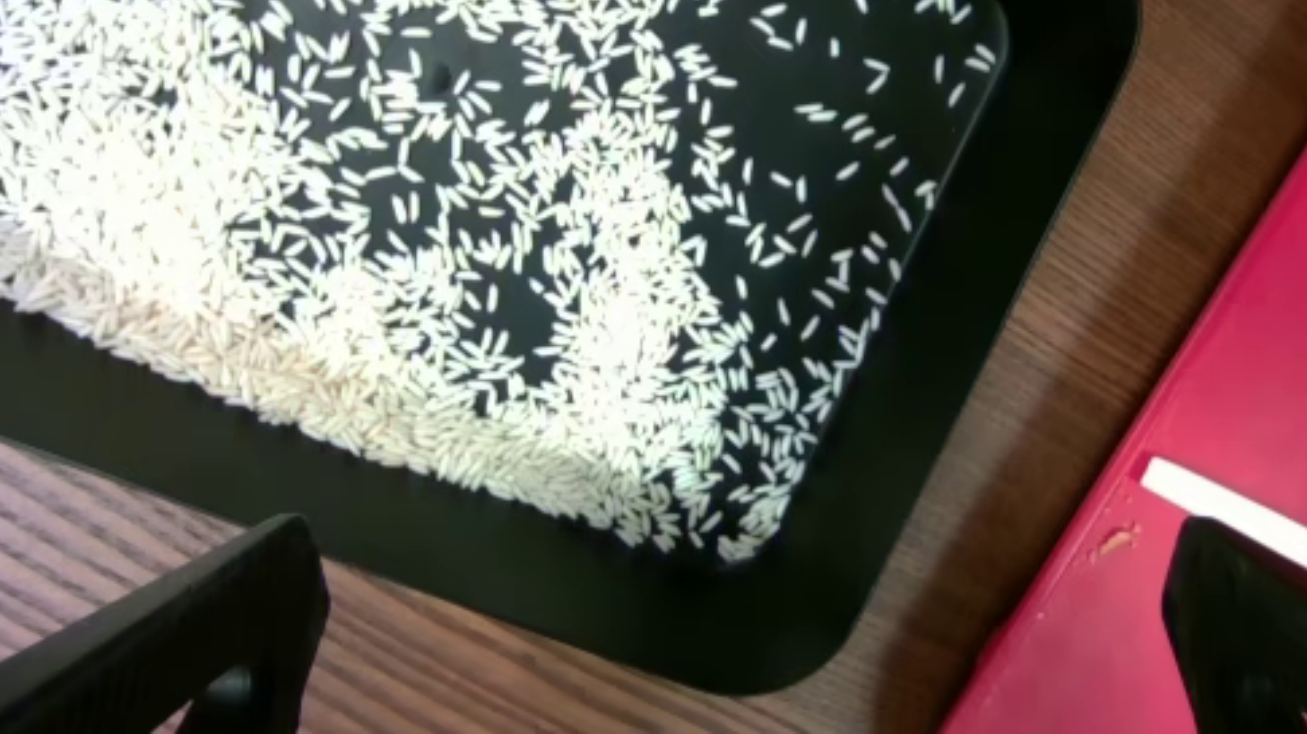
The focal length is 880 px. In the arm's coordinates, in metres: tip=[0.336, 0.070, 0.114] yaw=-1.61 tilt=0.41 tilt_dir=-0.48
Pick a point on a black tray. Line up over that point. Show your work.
Black tray: pixel (1074, 12)
Where the gripper would land: (655, 349)
Offset right in the image: about 0.095 m
Offset up in the image: about 0.082 m
Image right, in the arm's axes = (cos(yaw), sin(yaw)) = (cos(-1.61), sin(-1.61)) = (-0.039, -0.999)
Image up, in the arm's axes = (-sin(yaw), cos(yaw)) = (0.999, -0.039)
Move = offset right * image right + offset up * image up = 0.095 * (-0.039, -0.999) + 0.082 * (0.999, -0.039) = (0.078, -0.098) m
New position = tip + move = (0.336, 0.070) + (0.078, -0.098) = (0.414, -0.028) m
Distance to move = sqrt(0.078^2 + (-0.098)^2) = 0.125 m
Lined up already (within 0.02 m)? 0.125 >= 0.02, so no
